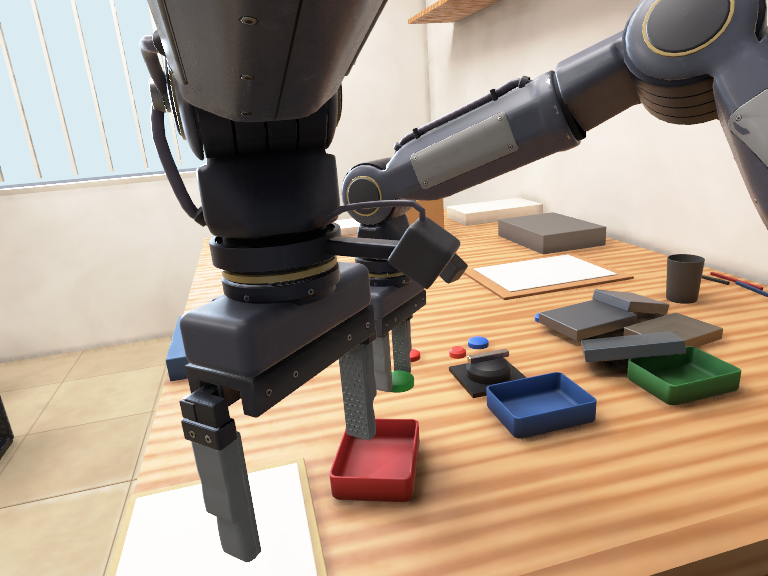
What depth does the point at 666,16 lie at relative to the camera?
1.287 ft

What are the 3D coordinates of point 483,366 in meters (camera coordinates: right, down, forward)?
(0.165, 0.130, 0.878)

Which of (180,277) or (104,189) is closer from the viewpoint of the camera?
(104,189)

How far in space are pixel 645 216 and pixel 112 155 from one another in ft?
8.715

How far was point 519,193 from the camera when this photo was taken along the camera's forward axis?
2.327m

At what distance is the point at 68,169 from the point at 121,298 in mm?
754

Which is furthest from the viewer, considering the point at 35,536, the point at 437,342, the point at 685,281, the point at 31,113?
the point at 31,113

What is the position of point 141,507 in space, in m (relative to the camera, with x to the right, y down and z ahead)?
(-0.293, 0.265, 0.640)

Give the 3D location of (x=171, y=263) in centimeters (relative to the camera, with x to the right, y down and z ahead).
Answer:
(-123.9, -14.3, 309.5)

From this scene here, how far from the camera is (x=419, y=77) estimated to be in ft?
10.364

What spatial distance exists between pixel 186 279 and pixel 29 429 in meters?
1.136

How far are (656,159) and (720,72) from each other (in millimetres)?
1301

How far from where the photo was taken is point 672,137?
1.462m

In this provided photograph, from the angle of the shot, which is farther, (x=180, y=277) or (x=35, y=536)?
(x=180, y=277)

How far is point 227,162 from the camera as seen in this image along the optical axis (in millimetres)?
252

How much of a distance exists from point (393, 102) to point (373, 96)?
0.127 meters

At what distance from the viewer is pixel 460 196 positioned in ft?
9.762

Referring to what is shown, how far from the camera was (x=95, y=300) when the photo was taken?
3.045m

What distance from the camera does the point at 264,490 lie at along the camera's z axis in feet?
2.145

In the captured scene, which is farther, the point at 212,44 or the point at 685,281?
the point at 685,281

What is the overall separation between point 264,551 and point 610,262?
125.3 cm

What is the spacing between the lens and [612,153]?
1.707m

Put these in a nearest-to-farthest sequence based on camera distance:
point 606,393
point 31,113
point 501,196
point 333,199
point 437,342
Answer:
point 333,199
point 606,393
point 437,342
point 501,196
point 31,113
